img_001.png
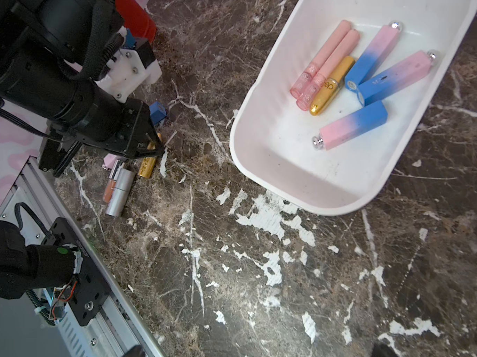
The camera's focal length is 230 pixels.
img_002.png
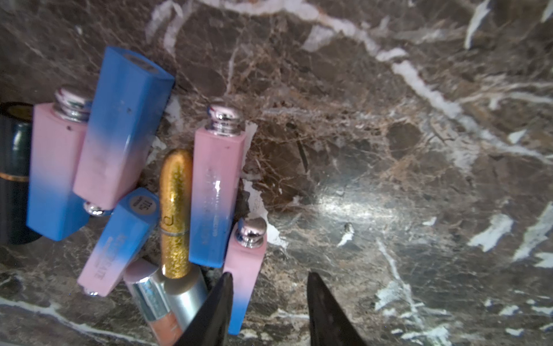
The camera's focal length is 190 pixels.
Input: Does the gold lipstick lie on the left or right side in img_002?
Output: left
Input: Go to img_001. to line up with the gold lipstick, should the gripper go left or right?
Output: right
